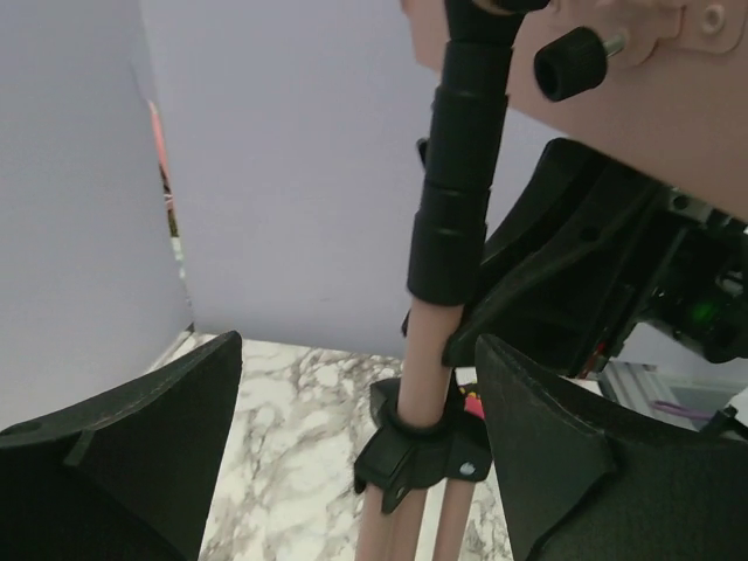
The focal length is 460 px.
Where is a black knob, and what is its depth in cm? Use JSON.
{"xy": [573, 63], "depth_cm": 12.5}
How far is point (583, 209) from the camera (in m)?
0.193
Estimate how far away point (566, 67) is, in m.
0.125
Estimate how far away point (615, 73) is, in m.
0.138
